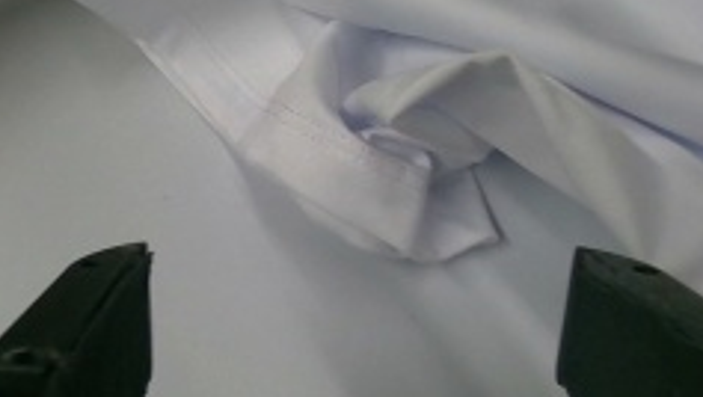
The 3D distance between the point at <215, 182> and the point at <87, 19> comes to 107mm.
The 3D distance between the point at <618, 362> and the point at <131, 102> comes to 175mm.
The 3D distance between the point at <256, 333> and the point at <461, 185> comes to 61mm.
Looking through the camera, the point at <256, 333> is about 156mm away.
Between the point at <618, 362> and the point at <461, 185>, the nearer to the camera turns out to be the point at <618, 362>.
